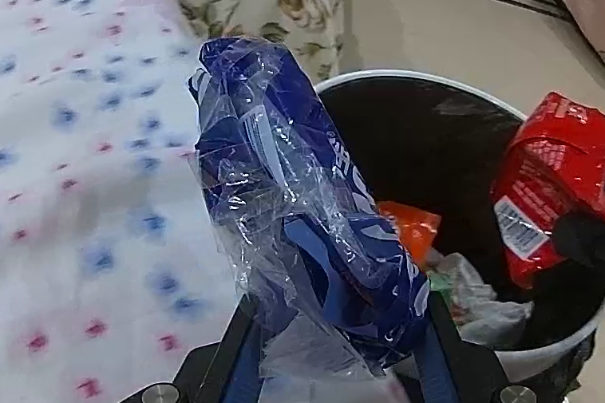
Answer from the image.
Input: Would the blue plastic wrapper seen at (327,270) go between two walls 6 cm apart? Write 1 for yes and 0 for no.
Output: 1
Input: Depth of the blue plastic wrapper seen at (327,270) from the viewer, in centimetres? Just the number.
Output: 9.1
